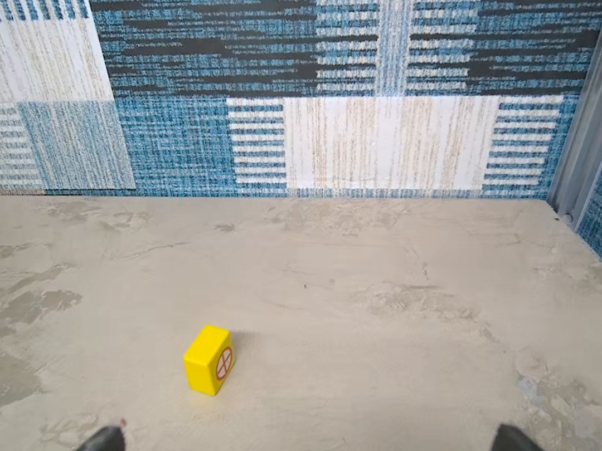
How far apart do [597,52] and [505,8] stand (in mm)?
109

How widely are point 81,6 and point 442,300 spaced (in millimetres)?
479

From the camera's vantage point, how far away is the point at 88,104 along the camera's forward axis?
484 millimetres

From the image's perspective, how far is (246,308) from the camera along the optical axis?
12.32 inches

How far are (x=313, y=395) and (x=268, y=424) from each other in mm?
33

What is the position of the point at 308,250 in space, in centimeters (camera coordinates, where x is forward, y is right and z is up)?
(37.9, 0.8, -2.5)

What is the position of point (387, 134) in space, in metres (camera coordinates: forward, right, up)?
(0.469, 0.108, 0.105)

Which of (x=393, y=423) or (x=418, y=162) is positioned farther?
(x=418, y=162)

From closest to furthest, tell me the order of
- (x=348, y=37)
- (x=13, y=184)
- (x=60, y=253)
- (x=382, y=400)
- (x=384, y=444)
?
(x=384, y=444)
(x=382, y=400)
(x=60, y=253)
(x=348, y=37)
(x=13, y=184)

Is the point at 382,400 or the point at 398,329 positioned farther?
the point at 398,329

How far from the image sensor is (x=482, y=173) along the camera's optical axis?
0.479 m

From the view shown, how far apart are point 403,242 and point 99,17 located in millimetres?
411

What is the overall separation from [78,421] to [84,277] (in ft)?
0.497

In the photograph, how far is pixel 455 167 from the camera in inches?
18.90

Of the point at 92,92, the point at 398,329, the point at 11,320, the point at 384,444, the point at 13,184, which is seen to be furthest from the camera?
the point at 13,184

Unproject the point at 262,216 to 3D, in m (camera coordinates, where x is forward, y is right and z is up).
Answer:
(0.437, -0.044, 0.009)

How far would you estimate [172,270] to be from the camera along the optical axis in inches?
14.12

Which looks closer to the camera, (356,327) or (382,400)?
(382,400)

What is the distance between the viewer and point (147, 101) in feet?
1.562

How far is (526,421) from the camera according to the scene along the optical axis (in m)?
0.223

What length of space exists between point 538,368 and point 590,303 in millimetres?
94

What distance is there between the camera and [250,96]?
0.463 m

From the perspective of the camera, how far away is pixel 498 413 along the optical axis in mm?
228
